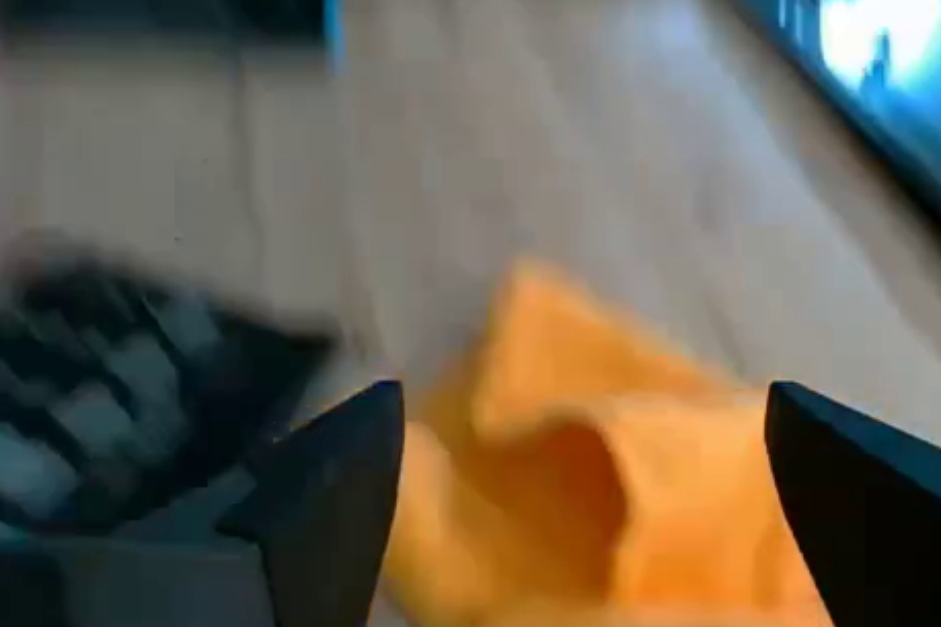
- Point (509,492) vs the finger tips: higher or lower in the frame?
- Lower
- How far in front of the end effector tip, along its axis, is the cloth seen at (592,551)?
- ~6.6 cm
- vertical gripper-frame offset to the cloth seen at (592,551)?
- Down by 8.7 cm
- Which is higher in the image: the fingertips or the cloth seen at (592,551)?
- The fingertips
